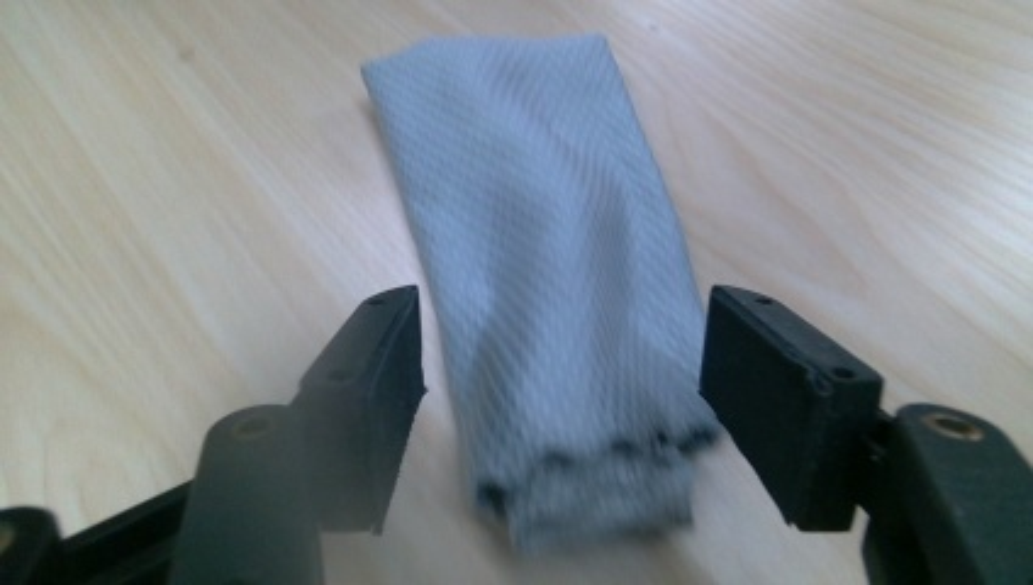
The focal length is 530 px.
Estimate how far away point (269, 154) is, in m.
0.162
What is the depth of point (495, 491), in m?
0.103
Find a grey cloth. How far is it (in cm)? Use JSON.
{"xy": [544, 223], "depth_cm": 12.3}
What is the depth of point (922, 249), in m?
0.146
